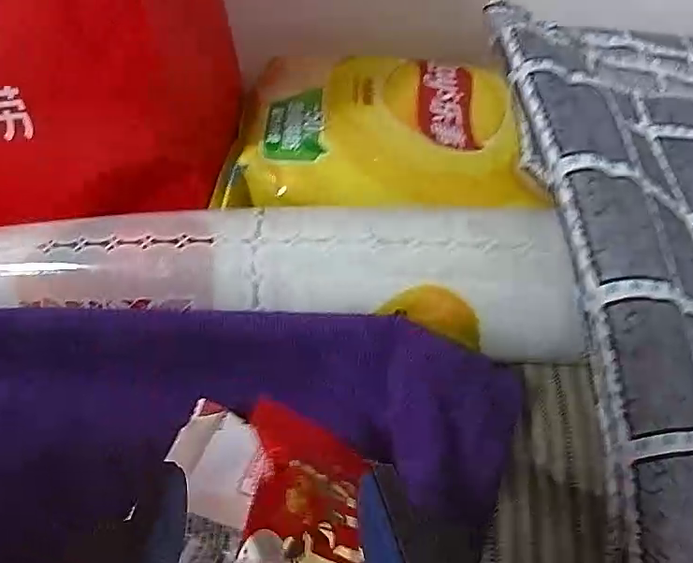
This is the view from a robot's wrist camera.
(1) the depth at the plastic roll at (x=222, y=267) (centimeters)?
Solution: 20.1
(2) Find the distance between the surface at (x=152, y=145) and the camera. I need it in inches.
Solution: 8.7
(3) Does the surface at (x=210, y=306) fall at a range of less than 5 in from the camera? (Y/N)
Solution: N
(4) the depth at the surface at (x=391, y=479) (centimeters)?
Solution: 11.1
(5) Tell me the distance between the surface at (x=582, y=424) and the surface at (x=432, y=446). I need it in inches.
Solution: 3.1
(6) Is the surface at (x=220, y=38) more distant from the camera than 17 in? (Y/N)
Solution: N
